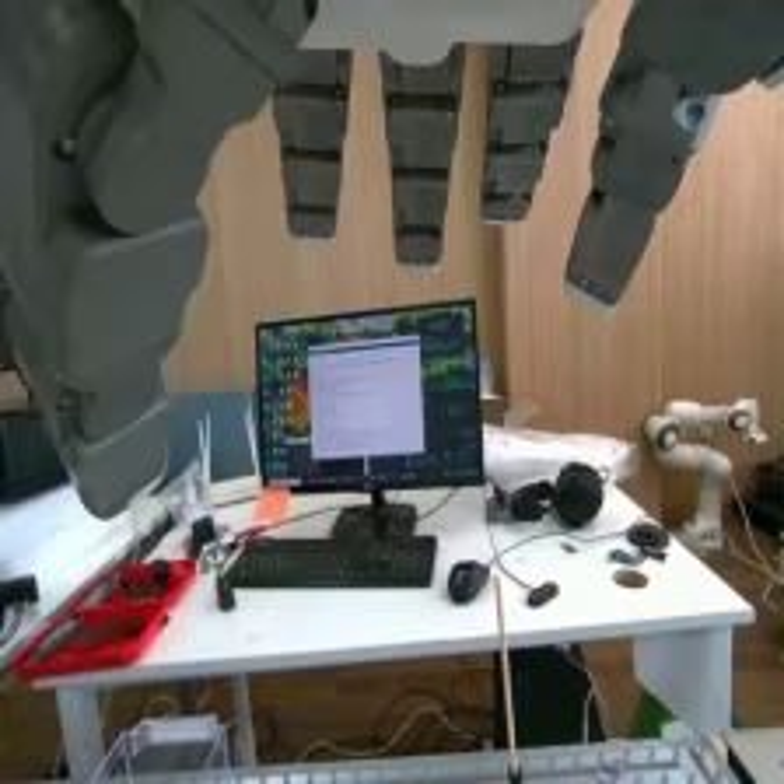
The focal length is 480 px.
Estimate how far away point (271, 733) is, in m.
1.740
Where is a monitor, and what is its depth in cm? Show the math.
Pixel: (376, 400)
Edges: (262, 425), (479, 414)
Size in the image = sqrt((479 - 262)^2 + (425 - 414)^2) = 217 px
Physical size ≈ 52.5 cm
Distance from the camera = focal length * physical size / size in the image = 480 * 52.5 / 217 = 116.1 cm
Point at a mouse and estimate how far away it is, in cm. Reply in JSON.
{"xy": [467, 579], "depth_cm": 87.2}
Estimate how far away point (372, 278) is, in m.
2.794
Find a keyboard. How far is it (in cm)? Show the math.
Pixel: (267, 561)
Edges: (236, 561), (432, 561)
Size in the image = 432 - 236 = 196 px
Physical size ≈ 43.3 cm
Distance from the camera = focal length * physical size / size in the image = 480 * 43.3 / 196 = 106.0 cm
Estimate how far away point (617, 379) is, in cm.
264.7
